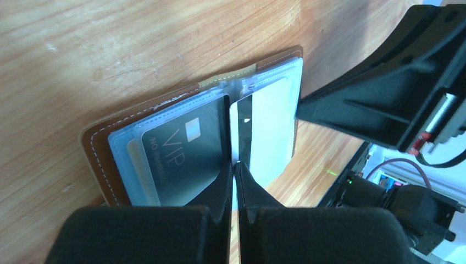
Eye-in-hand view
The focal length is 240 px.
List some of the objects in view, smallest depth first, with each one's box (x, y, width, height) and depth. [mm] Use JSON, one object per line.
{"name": "brown leather card holder", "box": [80, 46, 223, 159], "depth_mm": 93}
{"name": "black VIP card", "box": [141, 96, 89, 110], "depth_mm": 121}

